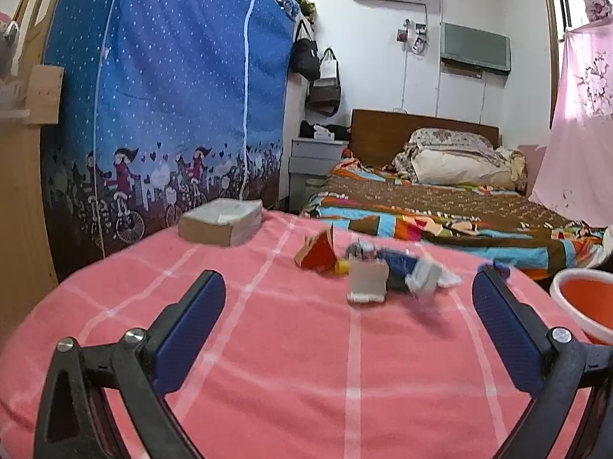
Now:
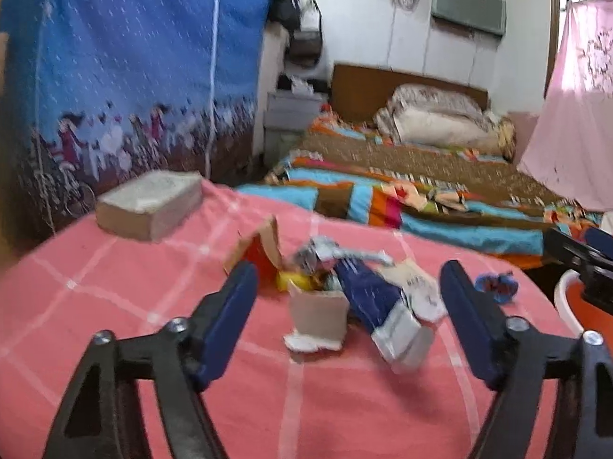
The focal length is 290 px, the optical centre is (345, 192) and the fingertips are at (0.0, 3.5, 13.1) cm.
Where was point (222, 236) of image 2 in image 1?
[287, 243]
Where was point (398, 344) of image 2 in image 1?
[421, 279]
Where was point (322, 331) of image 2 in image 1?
[370, 291]
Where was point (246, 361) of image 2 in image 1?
[322, 309]
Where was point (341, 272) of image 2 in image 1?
[382, 256]
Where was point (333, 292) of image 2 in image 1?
[379, 262]
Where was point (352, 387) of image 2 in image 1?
[394, 321]
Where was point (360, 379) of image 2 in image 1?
[398, 317]
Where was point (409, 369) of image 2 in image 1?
[429, 293]
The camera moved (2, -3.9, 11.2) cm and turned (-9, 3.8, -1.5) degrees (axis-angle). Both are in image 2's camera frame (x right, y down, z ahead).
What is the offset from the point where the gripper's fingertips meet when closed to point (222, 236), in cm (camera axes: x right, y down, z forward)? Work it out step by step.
Same point in image 1: (287, 243)
Lens distortion: too large to triangulate
Depth by eye: about 28.1 cm
Right of the camera: about -12.7 cm
Down from the camera: about 4.6 cm
Offset = (right, down, depth) - fingertips = (-12.7, 4.6, 28.1) - (0.0, 3.5, 13.1) = (-12.7, 1.1, 15.0) cm
Between the fingers? no
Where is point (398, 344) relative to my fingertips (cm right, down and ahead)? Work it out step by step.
Same point in image 1: (421, 279)
Lens distortion: too large to triangulate
Depth by eye: about 12.8 cm
Right of the camera: about 2.7 cm
Down from the camera: about 7.5 cm
Offset = (right, down, depth) - fingertips = (2.7, 7.5, 12.8) - (0.0, 3.5, 13.1) = (2.7, 4.0, -0.3) cm
Between the fingers? no
